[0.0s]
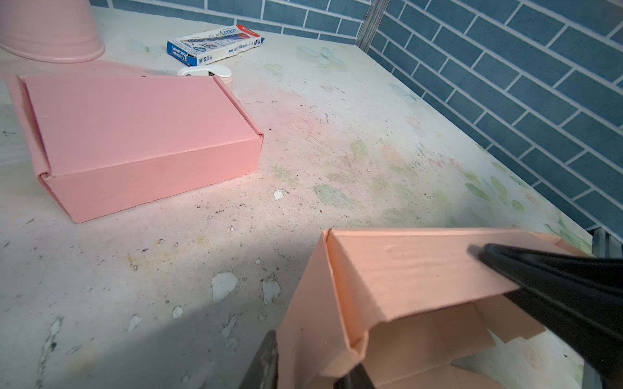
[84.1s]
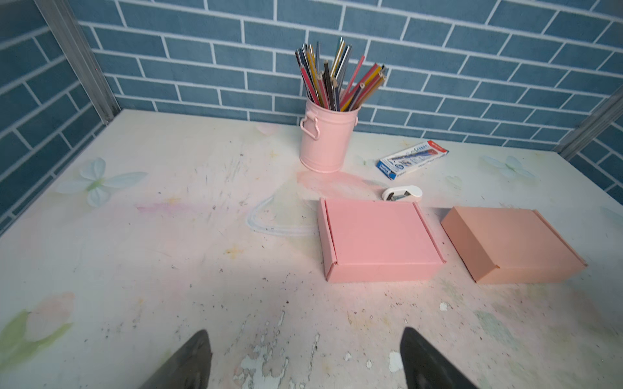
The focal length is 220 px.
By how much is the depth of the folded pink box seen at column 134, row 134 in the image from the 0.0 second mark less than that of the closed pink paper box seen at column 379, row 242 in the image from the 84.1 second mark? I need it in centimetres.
12.6
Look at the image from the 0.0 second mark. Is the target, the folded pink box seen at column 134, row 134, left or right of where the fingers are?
left
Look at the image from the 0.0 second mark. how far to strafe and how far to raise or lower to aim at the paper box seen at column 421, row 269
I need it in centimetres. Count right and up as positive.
+4.6, +3.2
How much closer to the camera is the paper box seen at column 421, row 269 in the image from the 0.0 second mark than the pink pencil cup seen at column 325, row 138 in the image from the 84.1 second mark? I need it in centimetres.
29.5
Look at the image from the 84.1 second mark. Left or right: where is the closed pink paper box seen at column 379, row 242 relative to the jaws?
right
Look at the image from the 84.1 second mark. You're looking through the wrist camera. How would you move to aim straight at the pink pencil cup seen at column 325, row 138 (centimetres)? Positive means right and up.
+4.3, +2.5
